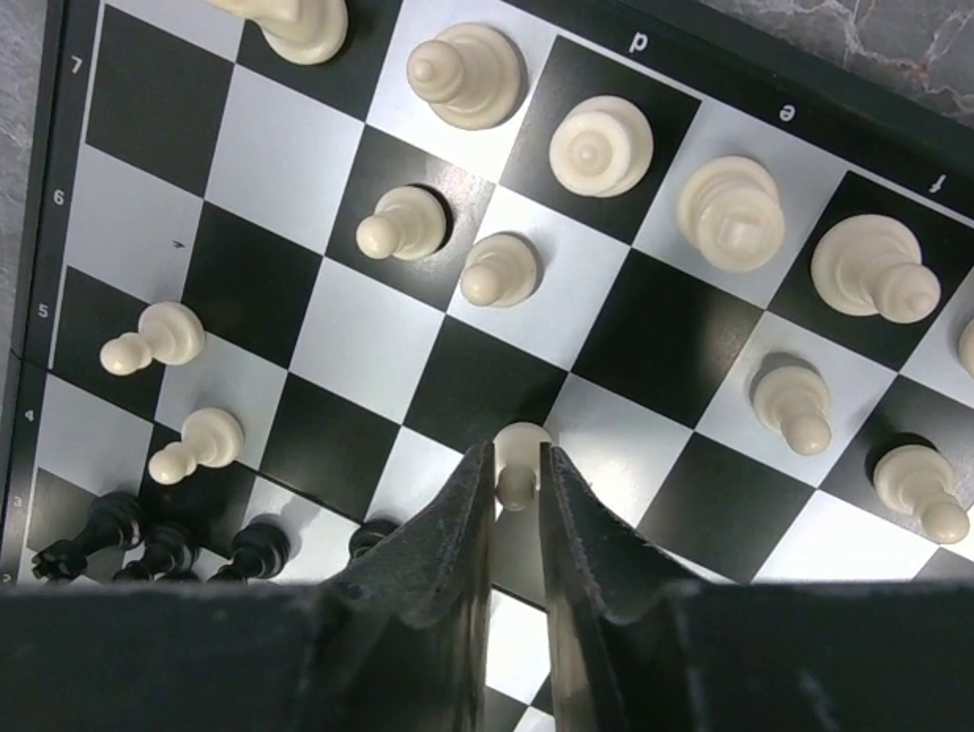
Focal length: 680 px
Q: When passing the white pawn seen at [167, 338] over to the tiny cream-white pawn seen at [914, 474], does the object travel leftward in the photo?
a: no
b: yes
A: a
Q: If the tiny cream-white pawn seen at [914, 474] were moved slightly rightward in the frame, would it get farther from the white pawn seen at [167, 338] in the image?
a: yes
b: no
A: a
